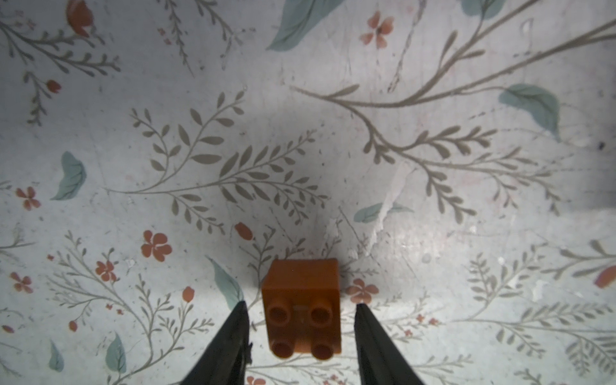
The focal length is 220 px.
measured depth of pixel [363, 183]:
9.1 cm
camera range to pixel [69, 280]:
12.1 cm
camera-to-pixel [378, 131] distance:
8.5 cm
sensor-to-pixel [133, 86] distance:
8.9 cm
sensor-to-pixel [72, 311] distance:
12.7 cm
pixel [56, 159] observed depth:
10.2 cm
